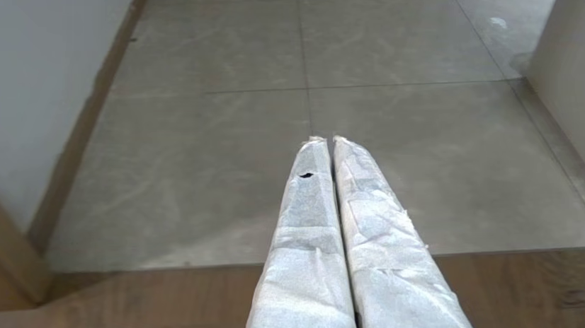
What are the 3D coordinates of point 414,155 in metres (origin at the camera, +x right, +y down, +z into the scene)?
(0.311, -0.020, 1.187)

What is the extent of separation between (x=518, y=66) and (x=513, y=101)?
0.197m

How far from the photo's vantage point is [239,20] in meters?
1.720

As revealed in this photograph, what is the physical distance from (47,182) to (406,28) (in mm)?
1257

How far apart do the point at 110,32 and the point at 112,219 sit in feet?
2.331

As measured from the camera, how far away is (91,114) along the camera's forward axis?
1282mm

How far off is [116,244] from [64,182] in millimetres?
236

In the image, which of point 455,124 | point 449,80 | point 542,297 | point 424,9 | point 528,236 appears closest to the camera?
point 542,297

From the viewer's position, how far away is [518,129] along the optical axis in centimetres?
125.4

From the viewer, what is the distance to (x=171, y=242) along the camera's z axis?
1003 mm

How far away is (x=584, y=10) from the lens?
3.711 feet

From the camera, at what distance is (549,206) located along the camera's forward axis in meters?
1.061

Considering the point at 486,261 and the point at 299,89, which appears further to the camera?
the point at 299,89

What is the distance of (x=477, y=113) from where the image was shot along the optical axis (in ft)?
4.289

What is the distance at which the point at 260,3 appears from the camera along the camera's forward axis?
5.977 ft

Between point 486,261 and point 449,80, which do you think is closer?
point 486,261

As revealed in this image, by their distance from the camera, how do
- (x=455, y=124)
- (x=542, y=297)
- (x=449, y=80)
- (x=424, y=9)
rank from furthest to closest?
(x=424, y=9) > (x=449, y=80) > (x=455, y=124) > (x=542, y=297)

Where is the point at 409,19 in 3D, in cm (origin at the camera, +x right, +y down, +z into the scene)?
(42.2, -52.6, 170.1)

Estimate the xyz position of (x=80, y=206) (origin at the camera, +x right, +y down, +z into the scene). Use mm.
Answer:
(-501, 102, 1082)

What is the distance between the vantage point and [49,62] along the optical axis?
1.082 m

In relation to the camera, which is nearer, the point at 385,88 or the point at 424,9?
the point at 385,88

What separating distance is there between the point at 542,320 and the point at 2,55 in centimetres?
115.5

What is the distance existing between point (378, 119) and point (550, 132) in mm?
457
